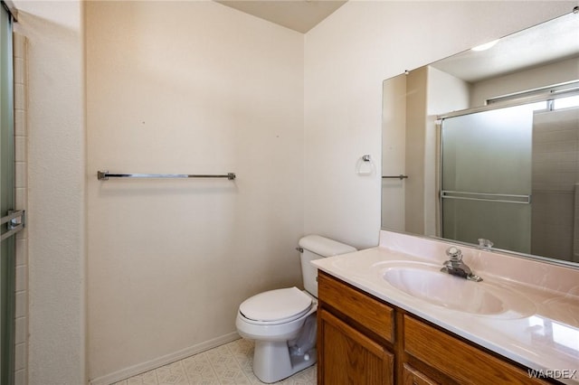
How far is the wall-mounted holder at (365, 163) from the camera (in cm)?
166.1
